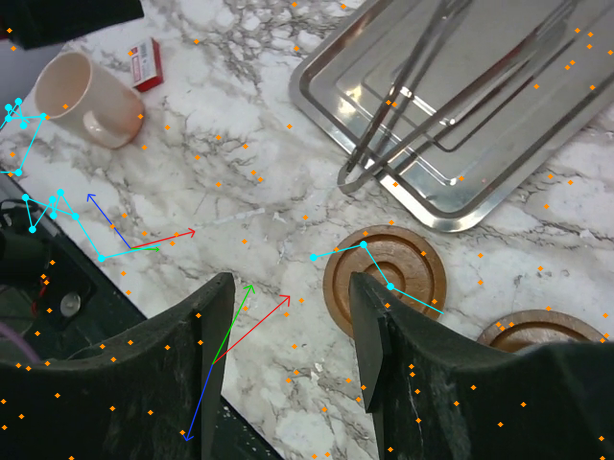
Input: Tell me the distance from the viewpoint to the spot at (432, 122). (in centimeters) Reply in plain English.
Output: Roughly 34.2 cm from the viewpoint.
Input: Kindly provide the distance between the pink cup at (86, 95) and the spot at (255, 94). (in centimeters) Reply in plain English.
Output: ~18.3 cm
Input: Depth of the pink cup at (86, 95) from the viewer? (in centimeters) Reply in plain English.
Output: Its depth is about 40.6 cm.
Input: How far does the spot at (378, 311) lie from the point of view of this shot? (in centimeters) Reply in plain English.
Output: Depth: 9.9 cm.
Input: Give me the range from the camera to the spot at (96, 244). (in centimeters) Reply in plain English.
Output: Approximately 46.5 cm.
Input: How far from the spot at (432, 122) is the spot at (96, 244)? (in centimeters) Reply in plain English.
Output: They're about 41.2 cm apart.
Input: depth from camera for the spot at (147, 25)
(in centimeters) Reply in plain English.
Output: The spot at (147, 25) sits about 53.5 cm away.
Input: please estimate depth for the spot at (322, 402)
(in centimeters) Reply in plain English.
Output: 33.9 cm.
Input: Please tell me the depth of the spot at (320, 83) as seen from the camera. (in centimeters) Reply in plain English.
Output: 42.1 cm, roughly.
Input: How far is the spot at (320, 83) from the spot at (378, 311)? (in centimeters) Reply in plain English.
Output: That's roughly 37.2 cm.
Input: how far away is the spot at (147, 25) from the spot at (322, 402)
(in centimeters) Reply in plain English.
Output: That's roughly 54.8 cm.
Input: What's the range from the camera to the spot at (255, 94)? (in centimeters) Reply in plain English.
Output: 44.5 cm, roughly.
